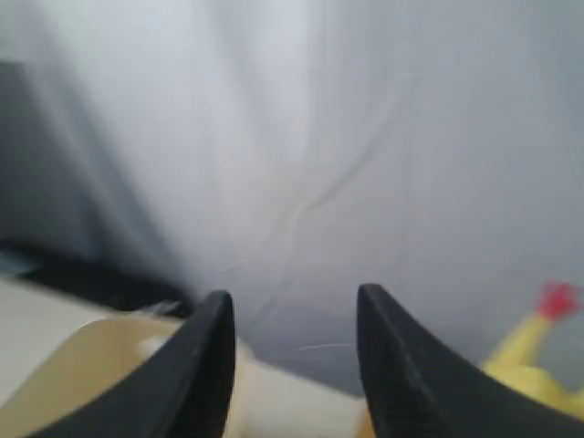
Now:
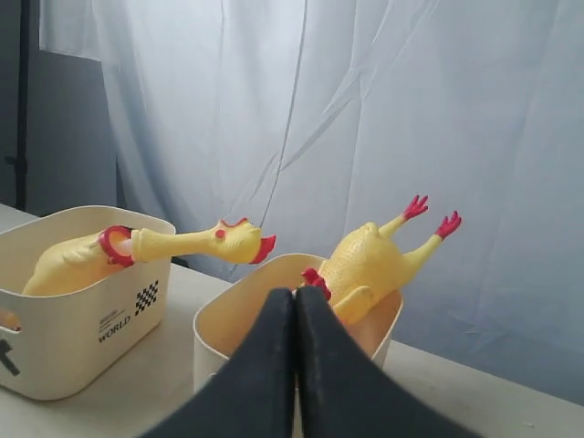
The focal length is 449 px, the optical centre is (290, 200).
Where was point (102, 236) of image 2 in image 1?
out of view
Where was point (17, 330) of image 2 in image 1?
out of view
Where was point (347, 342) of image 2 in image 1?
on the gripper
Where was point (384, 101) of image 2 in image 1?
[444, 122]
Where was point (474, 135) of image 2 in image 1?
[581, 169]
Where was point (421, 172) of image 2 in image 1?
[497, 217]
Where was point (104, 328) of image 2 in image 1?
out of view
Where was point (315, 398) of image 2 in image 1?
on the gripper
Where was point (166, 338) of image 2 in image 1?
out of view
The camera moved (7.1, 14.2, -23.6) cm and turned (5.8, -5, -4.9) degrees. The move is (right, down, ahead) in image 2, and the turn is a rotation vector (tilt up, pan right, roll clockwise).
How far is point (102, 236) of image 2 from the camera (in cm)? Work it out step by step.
In image 1: out of view, so can't triangulate
Depth by eye ≈ 51.4 cm
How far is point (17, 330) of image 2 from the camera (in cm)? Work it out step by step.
In image 1: out of view, so can't triangulate
Depth by eye ≈ 48.4 cm
